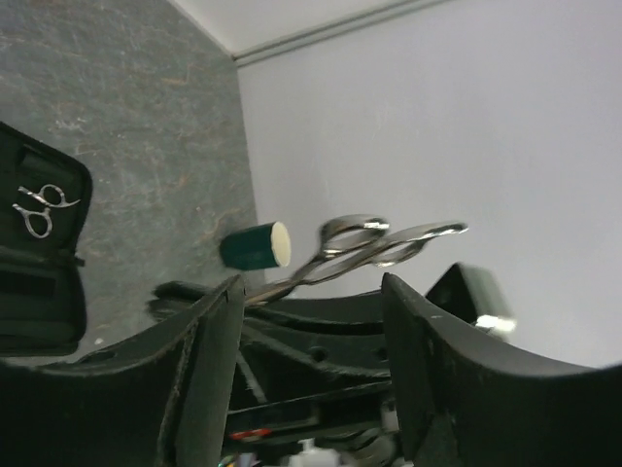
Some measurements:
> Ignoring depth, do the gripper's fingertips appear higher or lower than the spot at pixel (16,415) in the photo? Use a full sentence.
In the photo, the gripper's fingertips appear higher than the spot at pixel (16,415).
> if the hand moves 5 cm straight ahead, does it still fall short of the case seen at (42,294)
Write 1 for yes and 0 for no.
1
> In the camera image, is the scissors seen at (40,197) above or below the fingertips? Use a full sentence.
In the camera image, the scissors seen at (40,197) is above the fingertips.
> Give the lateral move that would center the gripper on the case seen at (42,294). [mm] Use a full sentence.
The side offset from the fingertips to the case seen at (42,294) works out to 260 mm left.
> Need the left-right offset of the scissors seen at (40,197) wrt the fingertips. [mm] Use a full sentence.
Laterally, the scissors seen at (40,197) lies away from the gripper tips by 272 mm left.
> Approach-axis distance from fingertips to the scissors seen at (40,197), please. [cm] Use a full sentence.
In the gripper's forward direction, the gap from the tips to the scissors seen at (40,197) measures 18.7 cm.
